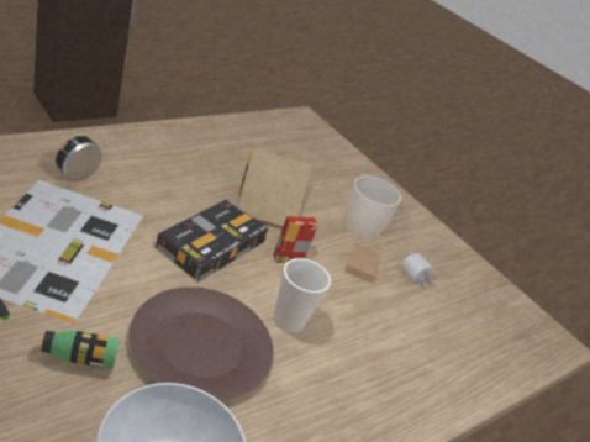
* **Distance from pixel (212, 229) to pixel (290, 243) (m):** 0.14 m
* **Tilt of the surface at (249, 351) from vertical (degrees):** 73°
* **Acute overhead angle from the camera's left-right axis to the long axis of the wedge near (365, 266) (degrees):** 74°
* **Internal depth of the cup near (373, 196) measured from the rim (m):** 0.09 m
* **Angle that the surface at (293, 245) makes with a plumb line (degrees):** 0°
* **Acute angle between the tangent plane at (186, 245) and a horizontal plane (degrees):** 1°
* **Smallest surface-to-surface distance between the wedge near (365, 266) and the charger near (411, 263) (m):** 0.04 m
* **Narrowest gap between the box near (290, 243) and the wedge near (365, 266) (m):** 0.08 m
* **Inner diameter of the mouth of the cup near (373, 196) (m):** 0.09 m
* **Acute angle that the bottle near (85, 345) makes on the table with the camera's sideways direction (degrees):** 2°
